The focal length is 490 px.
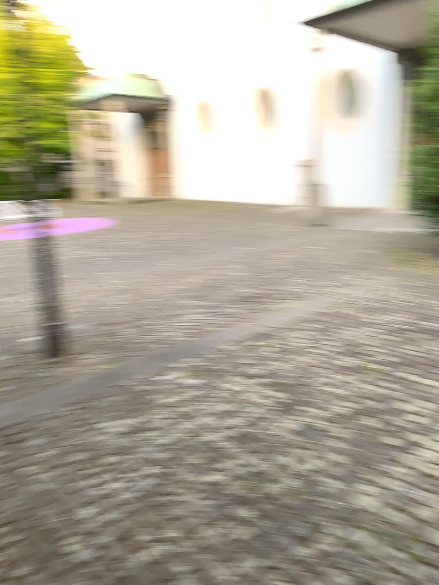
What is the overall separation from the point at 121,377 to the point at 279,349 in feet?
4.28

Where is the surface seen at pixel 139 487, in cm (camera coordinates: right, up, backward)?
(-39, -96, -238)

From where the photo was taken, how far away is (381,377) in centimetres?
341

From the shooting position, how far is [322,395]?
10.5 ft

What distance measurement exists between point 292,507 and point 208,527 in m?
0.39

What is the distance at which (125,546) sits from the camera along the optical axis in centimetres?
198

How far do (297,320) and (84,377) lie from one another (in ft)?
6.89

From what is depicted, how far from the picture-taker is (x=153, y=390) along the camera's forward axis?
345 cm

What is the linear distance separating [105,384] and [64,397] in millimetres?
316

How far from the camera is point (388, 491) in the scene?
222 centimetres

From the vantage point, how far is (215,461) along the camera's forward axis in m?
2.54

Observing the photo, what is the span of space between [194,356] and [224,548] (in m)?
2.20

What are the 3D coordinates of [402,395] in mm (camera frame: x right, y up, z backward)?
(1168, -671, -3125)

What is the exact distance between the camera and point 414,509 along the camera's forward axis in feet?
6.90

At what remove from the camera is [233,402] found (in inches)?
126

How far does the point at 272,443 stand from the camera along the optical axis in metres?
2.67

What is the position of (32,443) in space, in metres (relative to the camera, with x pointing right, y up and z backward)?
(-1.11, -0.90, -2.87)

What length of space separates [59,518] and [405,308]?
381 centimetres
